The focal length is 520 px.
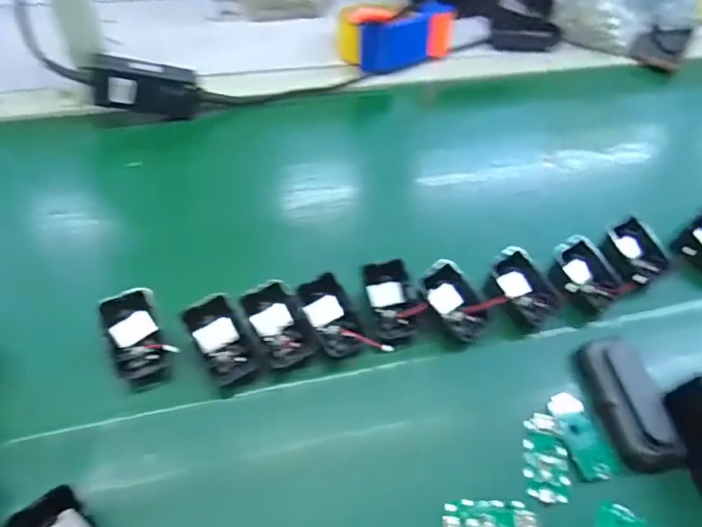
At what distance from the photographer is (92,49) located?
0.578 m

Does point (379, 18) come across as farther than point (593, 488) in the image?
Yes

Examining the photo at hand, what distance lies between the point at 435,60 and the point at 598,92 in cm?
34.3

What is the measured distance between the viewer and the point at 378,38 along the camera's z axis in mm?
697

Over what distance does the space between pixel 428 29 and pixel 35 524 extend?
68.8 cm

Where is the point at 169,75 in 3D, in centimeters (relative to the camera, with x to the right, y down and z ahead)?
(-21.0, -21.7, 60.0)

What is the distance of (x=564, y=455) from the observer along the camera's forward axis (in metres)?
0.407

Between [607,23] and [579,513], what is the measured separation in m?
0.710

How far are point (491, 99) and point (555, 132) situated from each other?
136 mm

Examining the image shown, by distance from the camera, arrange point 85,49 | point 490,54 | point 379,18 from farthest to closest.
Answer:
point 490,54 → point 379,18 → point 85,49

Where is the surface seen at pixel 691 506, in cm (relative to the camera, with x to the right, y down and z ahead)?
(25.2, 17.9, 38.8)

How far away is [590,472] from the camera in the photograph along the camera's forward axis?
401 mm

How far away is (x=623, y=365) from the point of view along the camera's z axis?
431 millimetres

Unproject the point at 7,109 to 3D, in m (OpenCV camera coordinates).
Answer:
(-0.389, -0.174, 0.585)

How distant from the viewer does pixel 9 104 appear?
584mm

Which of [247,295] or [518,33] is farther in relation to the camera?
[518,33]

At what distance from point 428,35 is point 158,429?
1.972 feet

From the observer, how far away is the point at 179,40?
2.583 feet

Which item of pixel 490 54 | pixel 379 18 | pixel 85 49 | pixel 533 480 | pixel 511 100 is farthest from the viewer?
pixel 511 100

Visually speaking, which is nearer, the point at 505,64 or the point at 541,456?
the point at 541,456

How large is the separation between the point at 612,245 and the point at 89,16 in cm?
60.1

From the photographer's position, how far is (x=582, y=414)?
423 mm

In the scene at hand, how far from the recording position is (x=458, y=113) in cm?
95.5
